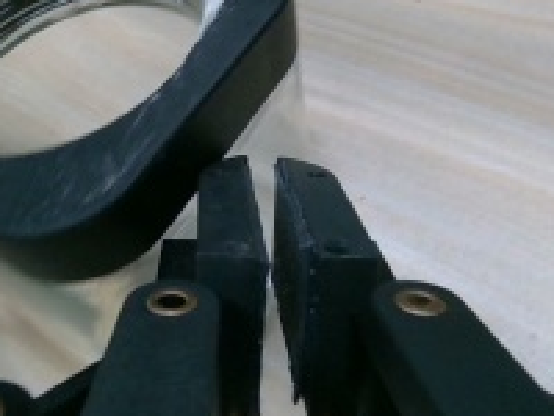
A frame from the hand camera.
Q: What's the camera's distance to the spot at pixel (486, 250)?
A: Approximately 6.4 inches
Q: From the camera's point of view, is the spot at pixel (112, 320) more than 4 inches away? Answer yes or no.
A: Yes
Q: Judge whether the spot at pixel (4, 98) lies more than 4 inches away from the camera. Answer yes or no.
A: Yes
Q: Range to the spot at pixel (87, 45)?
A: Approximately 9.2 inches
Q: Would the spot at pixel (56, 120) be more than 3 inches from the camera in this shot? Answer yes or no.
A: Yes
